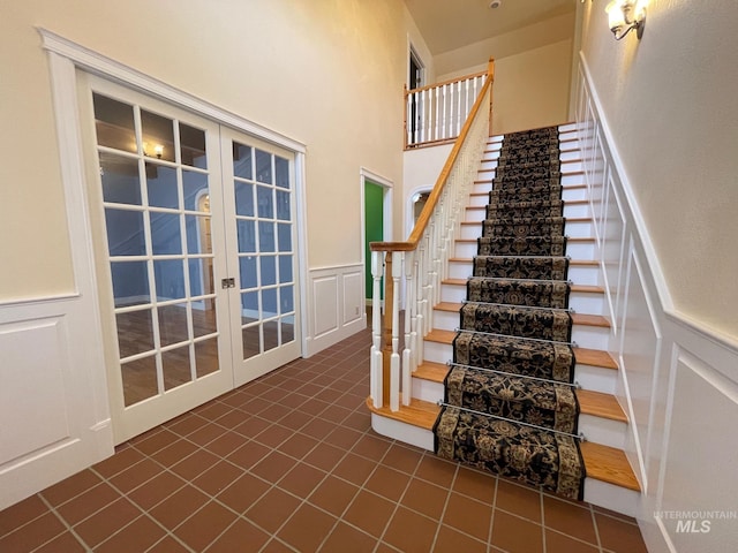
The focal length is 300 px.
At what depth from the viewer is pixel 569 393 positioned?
5.42ft

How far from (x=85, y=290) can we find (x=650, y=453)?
2.76 m

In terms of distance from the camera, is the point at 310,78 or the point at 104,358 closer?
the point at 104,358

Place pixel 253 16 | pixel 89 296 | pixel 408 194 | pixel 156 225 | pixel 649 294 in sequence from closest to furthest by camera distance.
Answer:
pixel 649 294
pixel 89 296
pixel 156 225
pixel 253 16
pixel 408 194

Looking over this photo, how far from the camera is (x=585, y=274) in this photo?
2225mm

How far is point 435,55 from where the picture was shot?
259 inches

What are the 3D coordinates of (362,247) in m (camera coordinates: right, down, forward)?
(-0.08, -0.39, 3.93)

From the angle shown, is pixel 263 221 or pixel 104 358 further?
pixel 263 221

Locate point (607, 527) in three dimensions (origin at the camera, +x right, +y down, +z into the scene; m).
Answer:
(1.01, 1.07, 1.26)

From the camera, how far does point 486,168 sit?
3.95 metres

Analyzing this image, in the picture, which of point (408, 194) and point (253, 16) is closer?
point (253, 16)

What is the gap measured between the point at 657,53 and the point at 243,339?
10.4ft

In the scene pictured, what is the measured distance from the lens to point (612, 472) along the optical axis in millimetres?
1341

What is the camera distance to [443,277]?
8.39 feet

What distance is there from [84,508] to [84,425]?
42 cm

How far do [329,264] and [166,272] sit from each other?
5.43ft

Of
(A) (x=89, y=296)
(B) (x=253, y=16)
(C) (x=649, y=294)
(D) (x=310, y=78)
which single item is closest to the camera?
(C) (x=649, y=294)

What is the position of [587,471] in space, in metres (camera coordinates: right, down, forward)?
(1.00, 0.89, 1.35)

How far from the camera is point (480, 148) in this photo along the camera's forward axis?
159 inches

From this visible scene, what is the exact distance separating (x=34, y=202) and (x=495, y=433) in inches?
102

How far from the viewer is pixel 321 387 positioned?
2484 millimetres

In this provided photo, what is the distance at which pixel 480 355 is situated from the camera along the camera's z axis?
1.95 metres

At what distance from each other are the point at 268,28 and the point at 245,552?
3.51 m
